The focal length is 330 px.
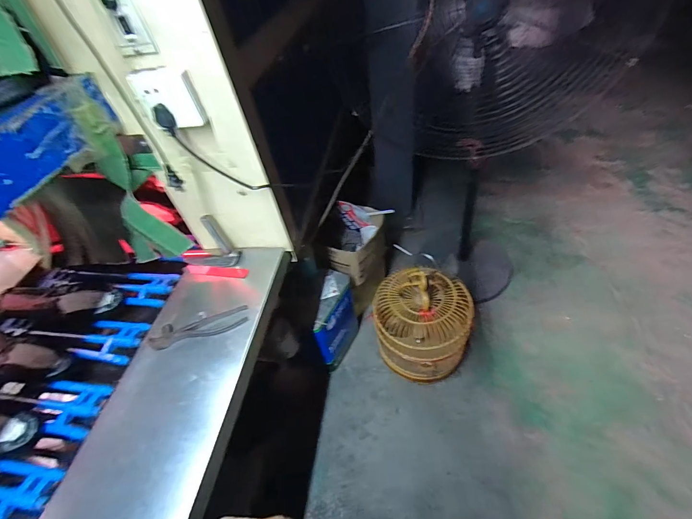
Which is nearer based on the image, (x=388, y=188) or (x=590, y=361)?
(x=590, y=361)

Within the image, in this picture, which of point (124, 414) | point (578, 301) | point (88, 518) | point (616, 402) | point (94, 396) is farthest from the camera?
point (578, 301)

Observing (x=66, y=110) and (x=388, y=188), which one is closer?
(x=66, y=110)

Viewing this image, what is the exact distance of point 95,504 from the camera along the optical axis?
1.619ft

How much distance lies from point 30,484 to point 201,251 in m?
0.51

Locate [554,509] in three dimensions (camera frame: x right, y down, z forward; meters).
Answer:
(0.669, 0.804, 1.065)

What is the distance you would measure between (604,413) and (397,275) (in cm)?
90.0

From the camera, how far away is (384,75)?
1.35 m

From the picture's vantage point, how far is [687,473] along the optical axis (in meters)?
1.04

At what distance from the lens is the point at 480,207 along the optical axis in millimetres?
1977

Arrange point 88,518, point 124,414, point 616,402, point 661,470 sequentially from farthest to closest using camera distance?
1. point 616,402
2. point 661,470
3. point 124,414
4. point 88,518

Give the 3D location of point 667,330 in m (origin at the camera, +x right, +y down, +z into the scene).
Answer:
(1.233, 0.273, 1.269)

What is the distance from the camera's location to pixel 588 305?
137.7cm

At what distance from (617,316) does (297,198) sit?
1.37 m

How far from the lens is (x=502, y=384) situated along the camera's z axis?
127.9 cm

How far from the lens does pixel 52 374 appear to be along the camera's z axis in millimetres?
662

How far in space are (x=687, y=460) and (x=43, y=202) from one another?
79.01 inches

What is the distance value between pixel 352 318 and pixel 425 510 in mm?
703

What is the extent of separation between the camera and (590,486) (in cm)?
106.2

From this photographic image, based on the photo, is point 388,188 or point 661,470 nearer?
point 661,470

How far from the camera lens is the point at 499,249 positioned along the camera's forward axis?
1.52 m

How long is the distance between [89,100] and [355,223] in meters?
1.01

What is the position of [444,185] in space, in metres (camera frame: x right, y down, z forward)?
(0.532, -0.399, 1.794)
